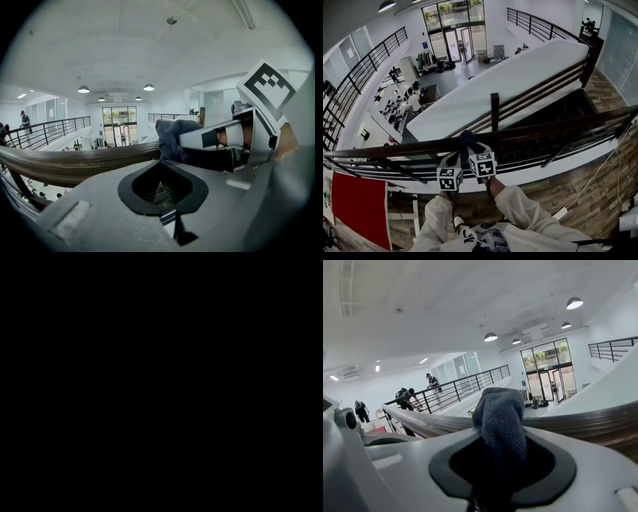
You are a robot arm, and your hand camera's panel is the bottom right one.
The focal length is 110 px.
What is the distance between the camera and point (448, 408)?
3916 millimetres

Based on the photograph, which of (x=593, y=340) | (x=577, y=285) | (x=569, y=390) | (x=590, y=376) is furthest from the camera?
(x=569, y=390)

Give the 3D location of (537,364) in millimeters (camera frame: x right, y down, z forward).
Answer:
(4052, -1547, 6941)

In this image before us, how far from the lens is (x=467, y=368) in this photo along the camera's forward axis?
643.9cm

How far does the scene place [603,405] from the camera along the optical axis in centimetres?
90.3

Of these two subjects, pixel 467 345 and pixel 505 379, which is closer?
pixel 467 345

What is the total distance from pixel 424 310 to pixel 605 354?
6837mm

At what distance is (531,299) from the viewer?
3.13 m

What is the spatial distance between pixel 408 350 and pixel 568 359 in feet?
27.50

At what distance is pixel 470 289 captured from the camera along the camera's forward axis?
8.113 feet

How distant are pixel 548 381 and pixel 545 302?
5365mm

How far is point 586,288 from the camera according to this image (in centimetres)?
178.9

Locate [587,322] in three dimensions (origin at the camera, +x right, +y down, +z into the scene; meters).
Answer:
(5.579, -3.400, 3.439)

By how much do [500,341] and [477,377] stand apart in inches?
138.51

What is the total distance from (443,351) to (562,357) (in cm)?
706.8

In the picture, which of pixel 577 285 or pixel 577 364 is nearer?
pixel 577 285

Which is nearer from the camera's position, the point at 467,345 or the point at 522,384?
the point at 467,345

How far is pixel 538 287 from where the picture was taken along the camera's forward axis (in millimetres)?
2402

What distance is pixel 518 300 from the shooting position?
319.0cm

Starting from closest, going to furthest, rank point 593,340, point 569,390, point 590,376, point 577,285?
1. point 577,285
2. point 593,340
3. point 590,376
4. point 569,390

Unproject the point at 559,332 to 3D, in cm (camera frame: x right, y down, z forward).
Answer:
(466.4, -325.1, 497.3)

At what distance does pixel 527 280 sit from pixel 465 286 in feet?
6.25

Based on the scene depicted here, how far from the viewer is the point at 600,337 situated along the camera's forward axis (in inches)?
105.33
